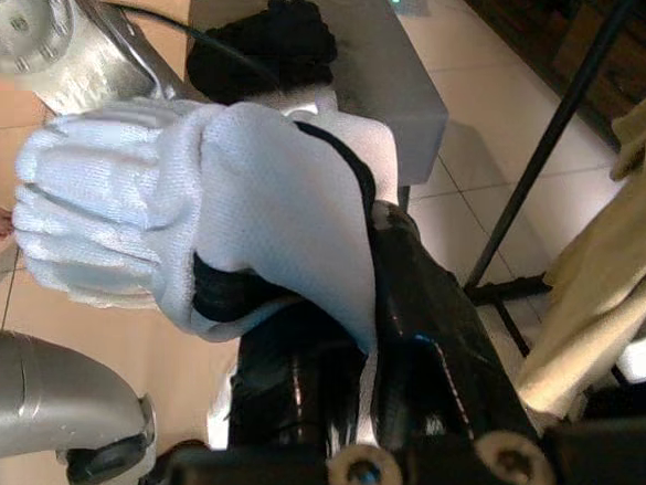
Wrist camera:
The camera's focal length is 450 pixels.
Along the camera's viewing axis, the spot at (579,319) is 489 mm out.
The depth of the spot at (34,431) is 349 mm.
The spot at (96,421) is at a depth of 407 mm.
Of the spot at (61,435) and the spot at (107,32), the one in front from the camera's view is the spot at (107,32).
